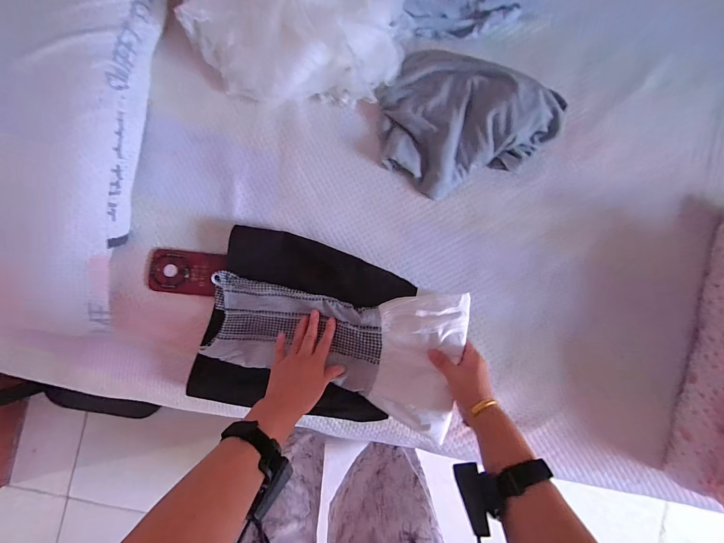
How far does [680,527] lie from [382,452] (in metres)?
1.249

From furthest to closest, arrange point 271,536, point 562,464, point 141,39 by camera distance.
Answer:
1. point 562,464
2. point 141,39
3. point 271,536

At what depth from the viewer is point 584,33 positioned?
0.635 m

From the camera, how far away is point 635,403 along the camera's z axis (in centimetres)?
65.0

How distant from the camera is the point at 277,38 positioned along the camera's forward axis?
1.707 ft

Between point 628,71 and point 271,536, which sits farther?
point 628,71

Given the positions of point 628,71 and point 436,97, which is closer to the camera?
point 436,97

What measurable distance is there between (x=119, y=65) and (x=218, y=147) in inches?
7.22

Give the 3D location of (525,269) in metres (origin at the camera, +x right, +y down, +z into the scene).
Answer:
(0.332, -0.004, 0.629)

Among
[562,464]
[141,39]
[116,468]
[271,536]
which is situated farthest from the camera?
[116,468]

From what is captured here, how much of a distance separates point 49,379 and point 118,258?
0.301 m

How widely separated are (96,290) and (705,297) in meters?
1.144

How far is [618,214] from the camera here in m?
0.660

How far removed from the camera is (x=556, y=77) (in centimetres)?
64.4

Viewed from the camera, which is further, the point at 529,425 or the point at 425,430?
the point at 529,425

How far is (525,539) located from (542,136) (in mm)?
617

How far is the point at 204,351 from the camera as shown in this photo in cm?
55.8

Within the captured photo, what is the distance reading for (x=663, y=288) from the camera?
0.654 meters

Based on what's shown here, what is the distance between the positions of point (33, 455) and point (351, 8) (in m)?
1.702

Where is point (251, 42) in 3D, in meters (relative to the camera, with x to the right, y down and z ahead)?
(-0.188, -0.391, 0.531)

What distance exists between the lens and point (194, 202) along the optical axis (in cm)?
60.5

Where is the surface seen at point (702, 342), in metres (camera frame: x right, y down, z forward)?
(0.666, 0.139, 0.607)

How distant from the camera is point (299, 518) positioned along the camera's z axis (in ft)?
1.753
